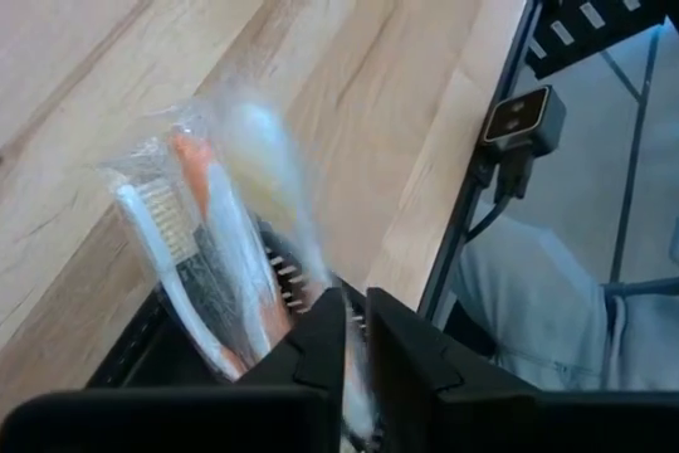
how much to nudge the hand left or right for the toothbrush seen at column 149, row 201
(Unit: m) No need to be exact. left: 0.06
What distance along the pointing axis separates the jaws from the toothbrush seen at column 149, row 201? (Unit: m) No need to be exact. 0.02
